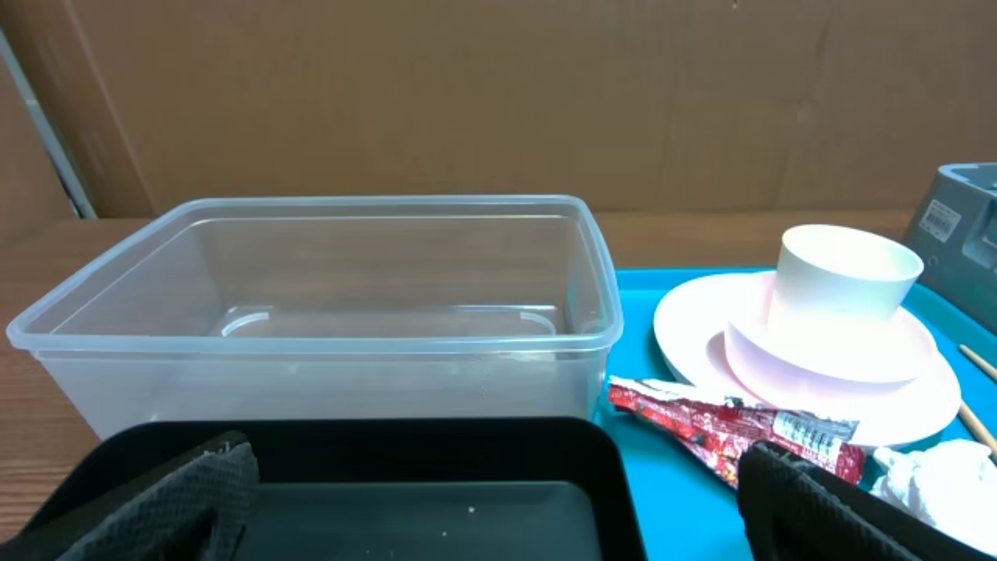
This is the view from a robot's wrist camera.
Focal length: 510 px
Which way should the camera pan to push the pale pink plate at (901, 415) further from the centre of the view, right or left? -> left
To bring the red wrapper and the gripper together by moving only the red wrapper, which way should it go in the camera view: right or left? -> left
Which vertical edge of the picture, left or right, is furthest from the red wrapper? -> left
